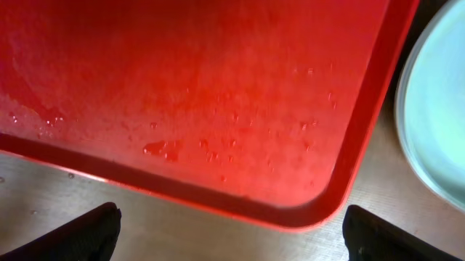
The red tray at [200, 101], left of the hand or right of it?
left
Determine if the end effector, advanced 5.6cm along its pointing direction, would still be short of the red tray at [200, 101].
Yep
